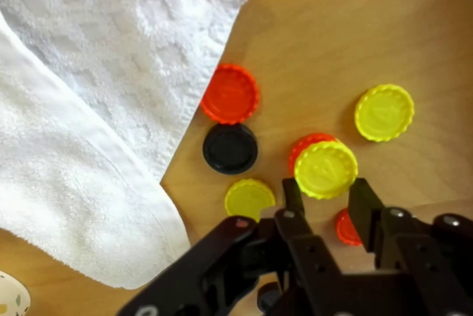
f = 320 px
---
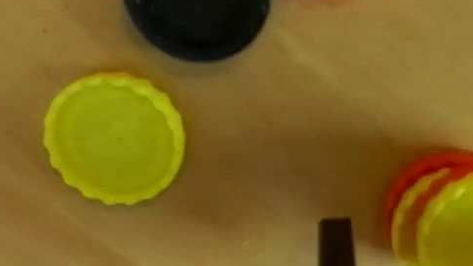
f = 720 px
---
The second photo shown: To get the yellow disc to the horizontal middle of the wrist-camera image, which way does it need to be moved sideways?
Right

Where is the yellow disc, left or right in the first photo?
Right

